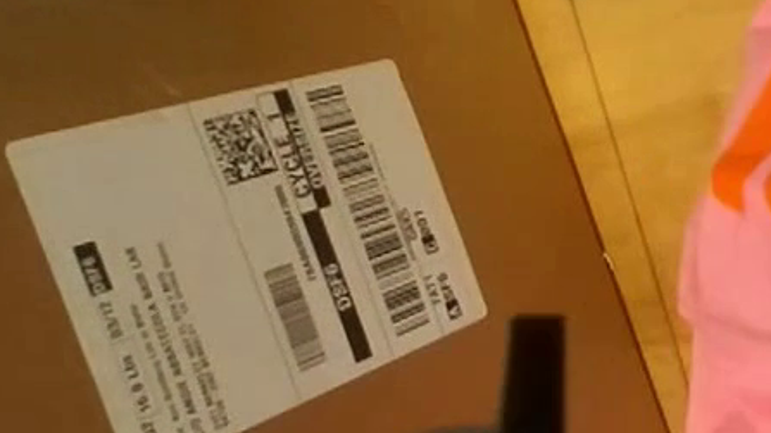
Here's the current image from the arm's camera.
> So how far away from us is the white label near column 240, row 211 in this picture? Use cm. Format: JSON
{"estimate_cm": 40.2}
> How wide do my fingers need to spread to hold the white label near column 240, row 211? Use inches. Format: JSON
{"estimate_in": 3.9}
